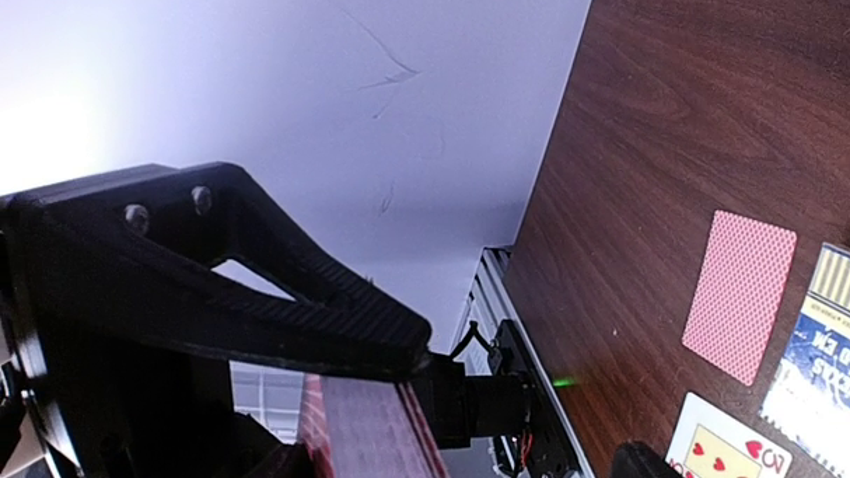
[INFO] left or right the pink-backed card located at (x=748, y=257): Right.
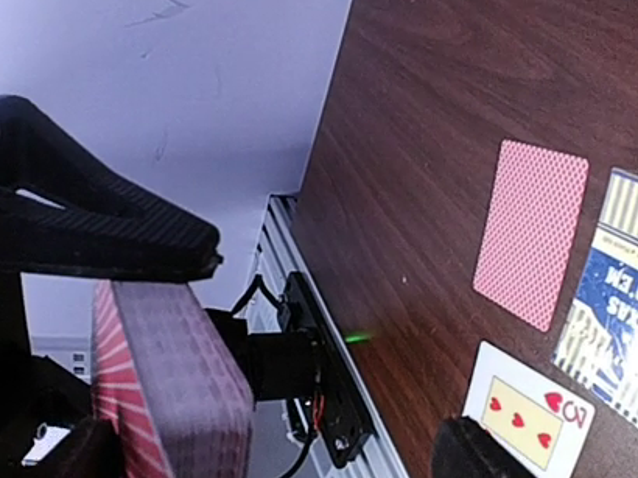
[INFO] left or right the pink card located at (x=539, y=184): Right.
